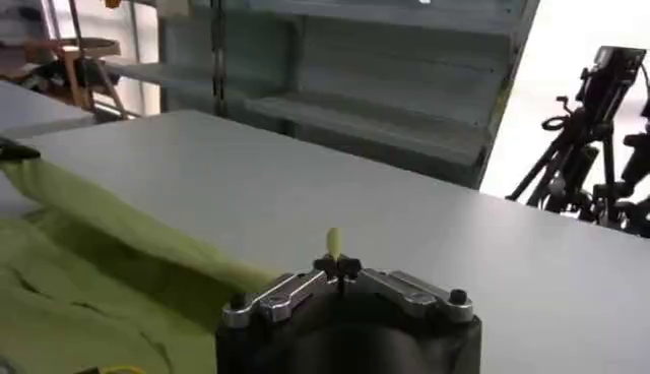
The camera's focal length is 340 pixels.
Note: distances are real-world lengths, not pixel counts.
Determine the distance from the spot at [307, 53] to the spot at [451, 48]. Roughly is fine.

0.6 m

Give me the depth of the table seen at [406, 213]. Roughly is fine.

0.5 m

